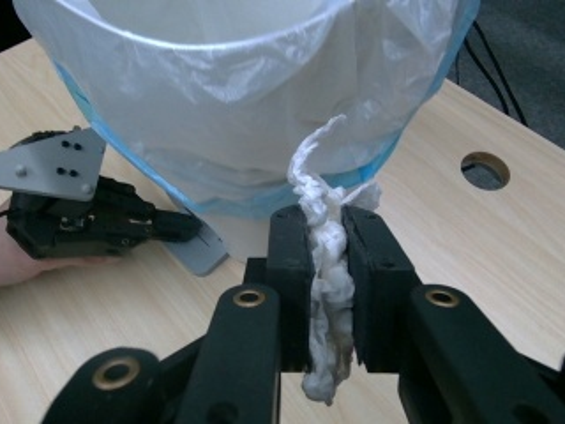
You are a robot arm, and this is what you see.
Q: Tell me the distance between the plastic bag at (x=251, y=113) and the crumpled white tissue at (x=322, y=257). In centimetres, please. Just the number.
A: 8.1
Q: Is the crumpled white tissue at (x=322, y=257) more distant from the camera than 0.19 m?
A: no
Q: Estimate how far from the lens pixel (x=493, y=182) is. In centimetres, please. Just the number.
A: 39.7
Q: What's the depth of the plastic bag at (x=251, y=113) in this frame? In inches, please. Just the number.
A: 6.0
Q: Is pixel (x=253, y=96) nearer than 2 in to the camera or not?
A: no
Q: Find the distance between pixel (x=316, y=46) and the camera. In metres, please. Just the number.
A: 0.142
